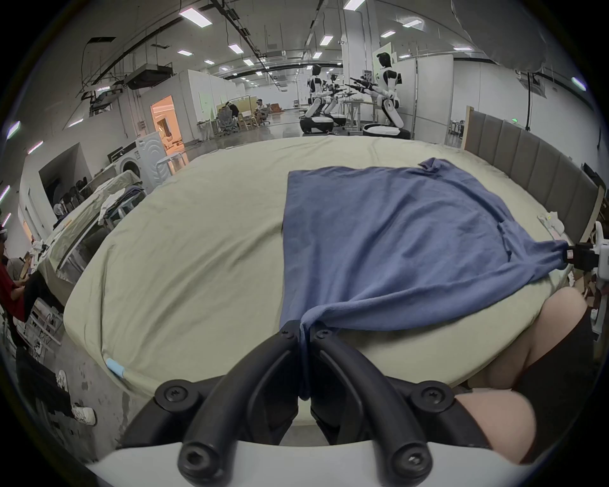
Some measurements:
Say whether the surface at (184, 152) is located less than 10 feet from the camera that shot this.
No.
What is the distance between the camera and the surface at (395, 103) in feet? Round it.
Around 6 feet.
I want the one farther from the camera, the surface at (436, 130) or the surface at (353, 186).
The surface at (436, 130).
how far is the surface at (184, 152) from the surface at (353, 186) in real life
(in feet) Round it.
Around 22 feet.
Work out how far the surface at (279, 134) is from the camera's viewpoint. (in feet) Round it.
Around 13 feet.
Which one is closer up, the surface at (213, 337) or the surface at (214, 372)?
The surface at (214, 372).
